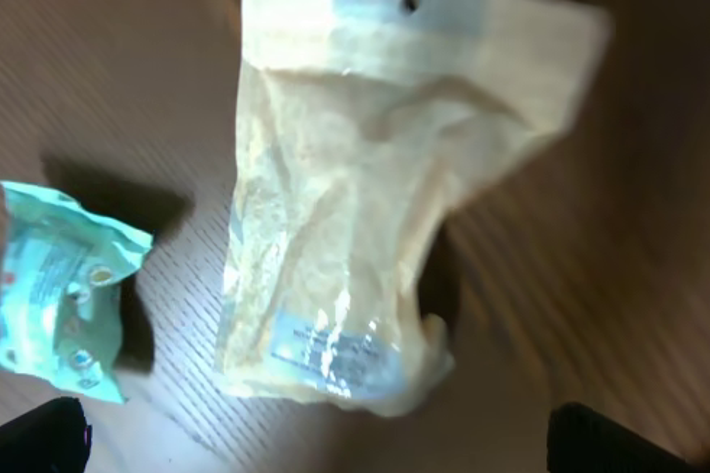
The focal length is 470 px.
Only counting the approach direction, the white pouch near (399,100) is forward of the fingertip plane by 15 cm.
Only counting the approach direction, the small pale blue packet near (73,253) is forward of the fingertip plane by 13 cm.
The side-to-side move that centers the gripper on the white pouch near (399,100) is 4 cm to the right.
The vertical component of the white pouch near (399,100)'s offset from the gripper axis, in the wrist image, is 4 cm up.
Taken left-right from the claw, the small pale blue packet near (73,253) is located 12 cm to the left.
